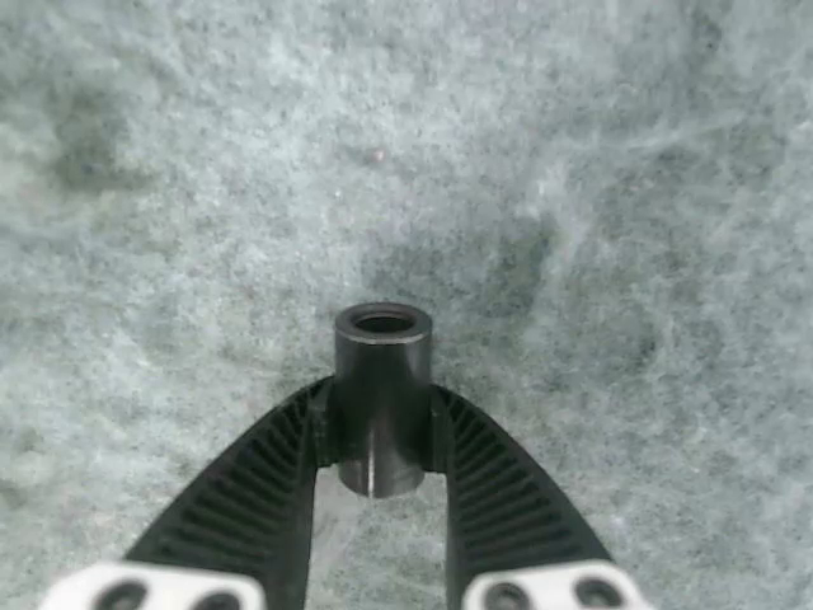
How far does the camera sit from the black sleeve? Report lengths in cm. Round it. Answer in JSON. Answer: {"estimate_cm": 11}
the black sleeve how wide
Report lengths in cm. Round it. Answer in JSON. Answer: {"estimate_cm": 2}
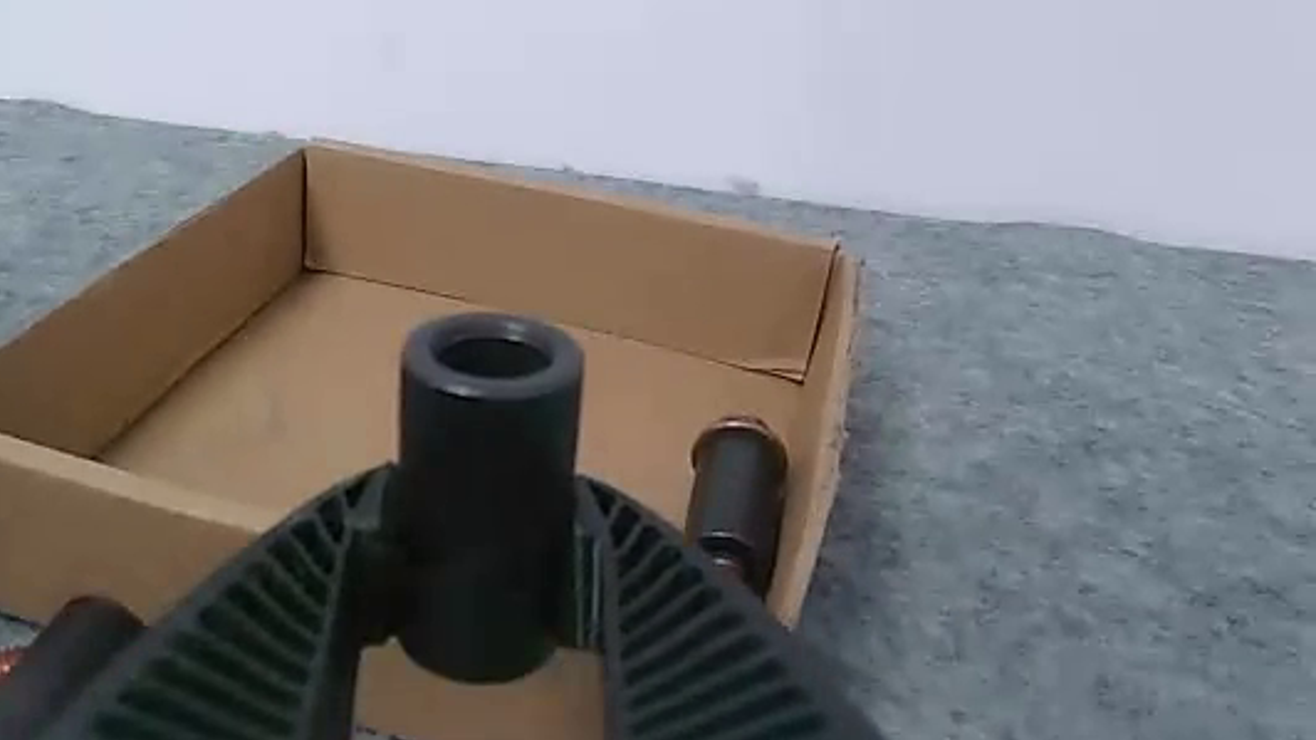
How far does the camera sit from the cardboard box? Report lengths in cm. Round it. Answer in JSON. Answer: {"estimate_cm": 24}
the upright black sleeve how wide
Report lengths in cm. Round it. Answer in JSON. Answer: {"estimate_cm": 2}
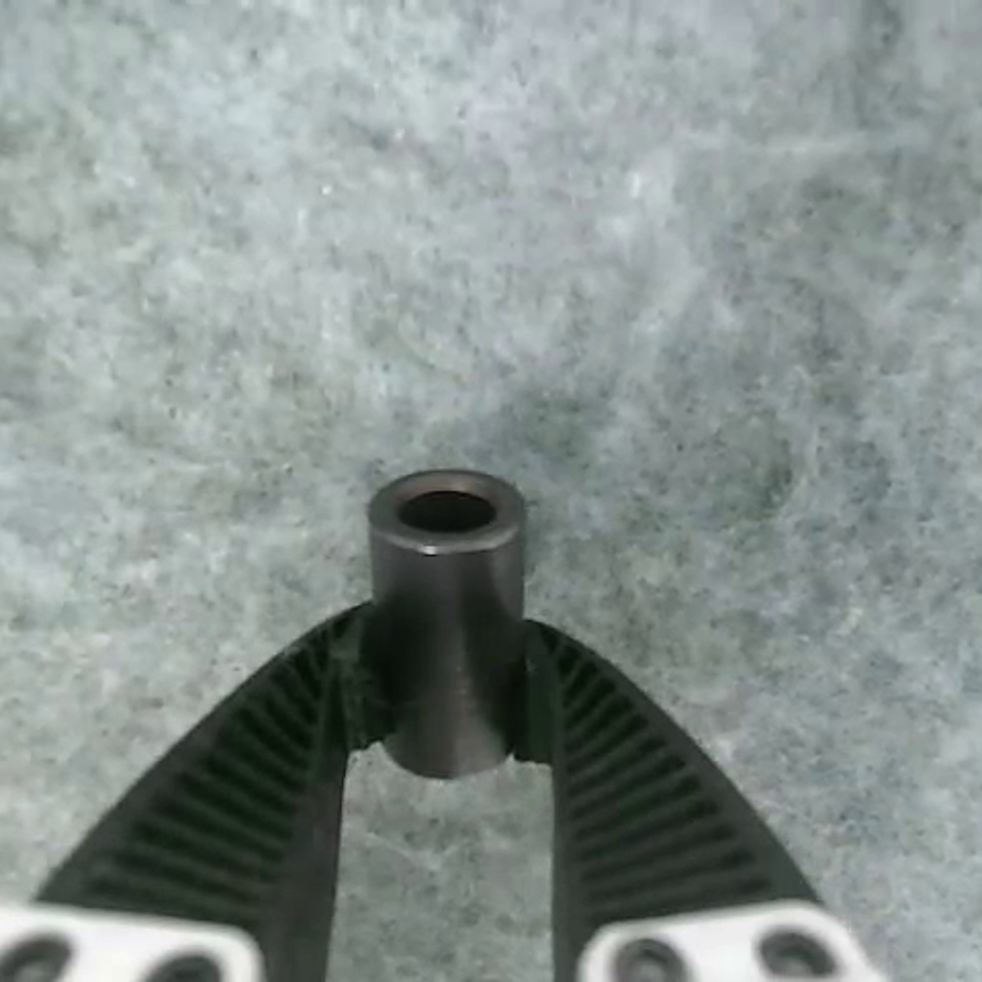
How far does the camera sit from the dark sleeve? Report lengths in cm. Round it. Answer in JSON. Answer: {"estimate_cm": 11}
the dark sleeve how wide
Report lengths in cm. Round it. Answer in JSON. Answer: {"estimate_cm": 2}
